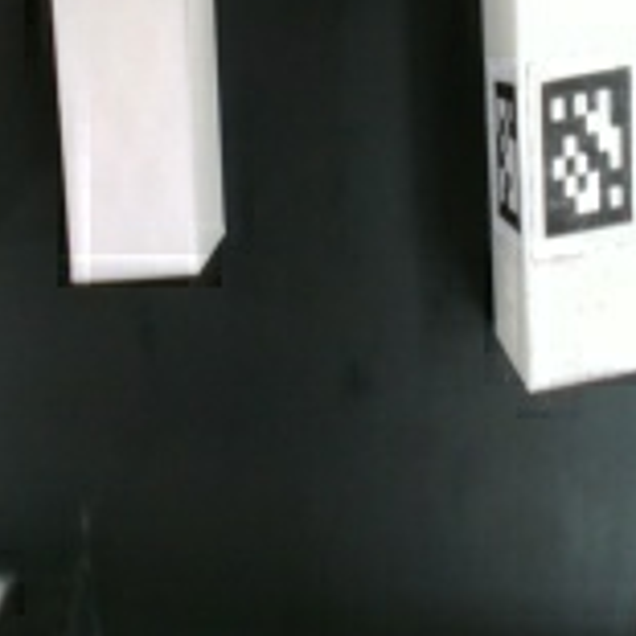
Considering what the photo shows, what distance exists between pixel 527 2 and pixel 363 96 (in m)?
0.049

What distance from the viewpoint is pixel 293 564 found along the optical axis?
19.5 centimetres

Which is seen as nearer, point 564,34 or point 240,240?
point 564,34

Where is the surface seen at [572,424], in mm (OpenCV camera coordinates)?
(72, 17, 185)

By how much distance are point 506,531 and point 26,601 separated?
144mm

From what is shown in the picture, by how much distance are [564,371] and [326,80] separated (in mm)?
75

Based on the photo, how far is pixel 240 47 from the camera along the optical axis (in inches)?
6.95

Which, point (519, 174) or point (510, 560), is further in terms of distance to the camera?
point (510, 560)

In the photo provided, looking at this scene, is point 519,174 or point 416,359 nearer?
point 519,174

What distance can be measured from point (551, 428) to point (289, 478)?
0.076 meters

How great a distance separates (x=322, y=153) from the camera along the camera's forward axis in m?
0.179

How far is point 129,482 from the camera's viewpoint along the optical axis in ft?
0.639

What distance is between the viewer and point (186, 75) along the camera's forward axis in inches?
5.83

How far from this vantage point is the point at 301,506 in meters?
0.192

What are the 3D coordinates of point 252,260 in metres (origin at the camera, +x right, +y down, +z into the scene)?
(-0.019, -0.009, 0.184)

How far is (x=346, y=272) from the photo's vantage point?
0.183 m

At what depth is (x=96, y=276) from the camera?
0.155 m

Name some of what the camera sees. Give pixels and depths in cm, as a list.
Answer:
- square tag (568,178): 14.6 cm
